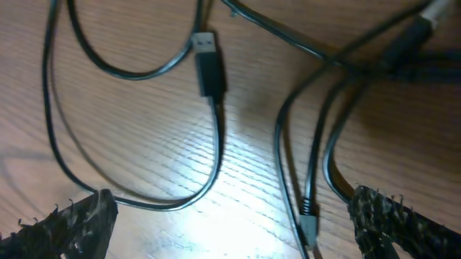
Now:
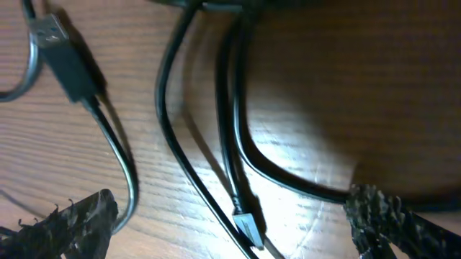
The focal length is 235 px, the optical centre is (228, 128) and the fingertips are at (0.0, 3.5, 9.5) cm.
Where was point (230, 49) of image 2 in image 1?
[337, 94]
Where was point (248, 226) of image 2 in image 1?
[309, 227]
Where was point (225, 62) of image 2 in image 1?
[329, 102]
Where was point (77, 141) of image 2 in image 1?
[179, 126]
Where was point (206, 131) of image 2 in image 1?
[296, 145]
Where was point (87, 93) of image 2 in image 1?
[214, 93]
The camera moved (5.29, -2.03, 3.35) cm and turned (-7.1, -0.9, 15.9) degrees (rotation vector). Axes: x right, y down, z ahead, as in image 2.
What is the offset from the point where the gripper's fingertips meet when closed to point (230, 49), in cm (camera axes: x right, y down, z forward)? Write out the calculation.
In image 1: (337, 94)
Lens distortion: small
Without the rotation = (337, 94) rotated by (7.1, 0.9, -15.9) degrees = (327, 33)
Shift in x = 327 − 230 = 97 px
Pixels from centre = 327 − 228 = 99 px
Depth = (focal length × move right − pixels from centre × move ahead) ÷ shift = (235 × 5.29 − 99 × 3.35) ÷ 97 = (1243.15 − 331.65) ÷ 97 = 911.5 ÷ 97 = 9.4 cm
Right of the camera = (x − centre x) × depth ÷ focal length = (230 − 228) × 9.4 ÷ 235 = 0.1 cm
Down from the camera = (y − centre y) × depth ÷ focal length = (49 − 128) × 9.4 ÷ 235 = -3.2 cm
From the fingertips = (right, down, depth) − fingertips = (0.1, -3.2, 9.4) − (0.0, 3.5, 9.5) = (0.1, -6.7, -0.1) cm
Is that point where the fingertips would close? no
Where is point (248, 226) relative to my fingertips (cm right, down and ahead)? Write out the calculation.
In image 1: (309, 227)
Lens distortion: small
Without the rotation = (309, 227) rotated by (7.1, 0.9, -15.9) degrees = (329, 170)
Shift in x = 329 − 248 = 81 px
Pixels from centre = 329 − 228 = 101 px
Depth = (focal length × move right − pixels from centre × move ahead) ÷ shift = (235 × 5.29 − 101 × 3.35) ÷ 81 = (1243.15 − 338.35) ÷ 81 = 904.8 ÷ 81 = 11.2 cm
Right of the camera = (x − centre x) × depth ÷ focal length = (248 − 228) × 11.2 ÷ 235 = 1.0 cm
Down from the camera = (y − centre y) × depth ÷ focal length = (226 − 128) × 11.2 ÷ 235 = 4.7 cm
From the fingertips = (right, down, depth) − fingertips = (1.0, 4.7, 11.2) − (0.0, 3.5, 9.5) = (1.0, 1.2, 1.7) cm
Is that point where the fingertips would close? maybe
